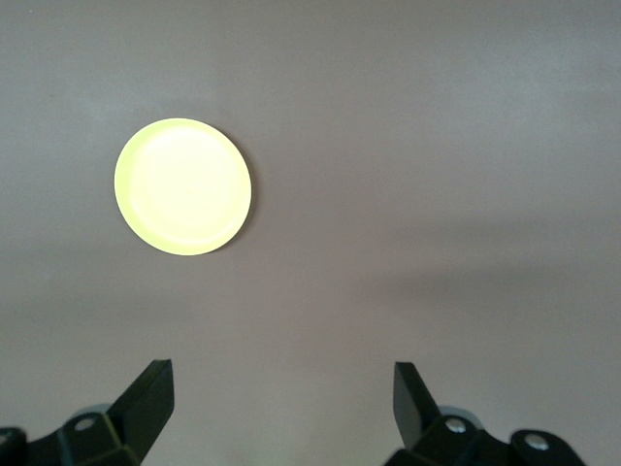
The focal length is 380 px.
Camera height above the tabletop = 528 mm
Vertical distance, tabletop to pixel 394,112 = 0 mm
